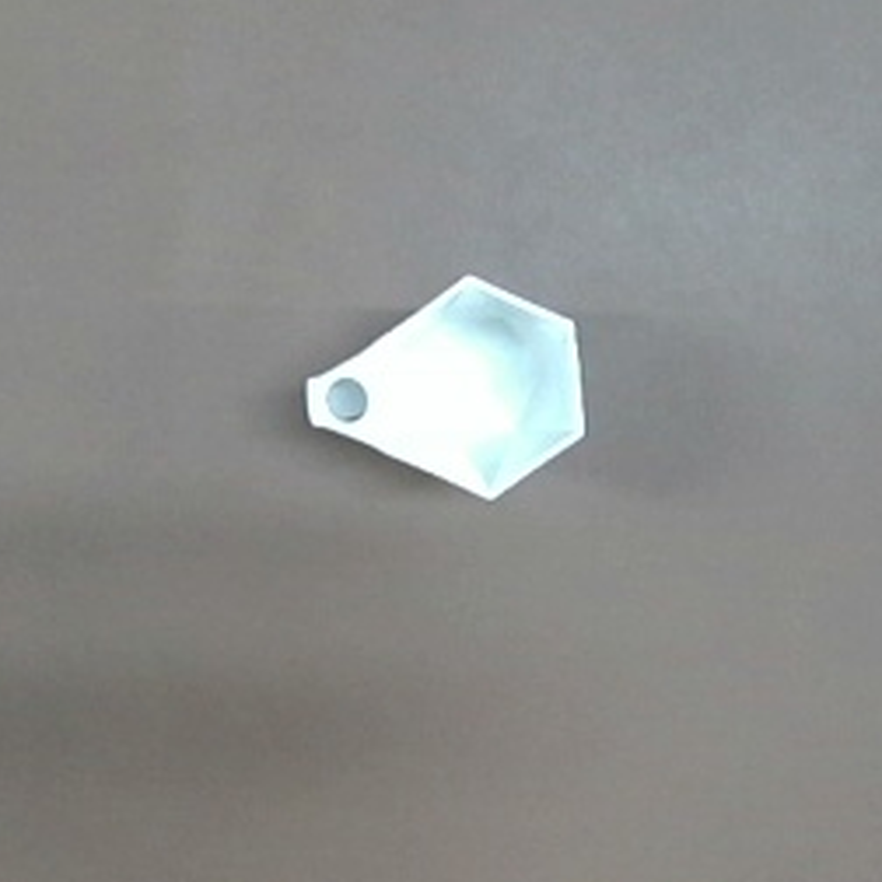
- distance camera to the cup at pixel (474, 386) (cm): 60.5
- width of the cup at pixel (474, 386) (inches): 3.8
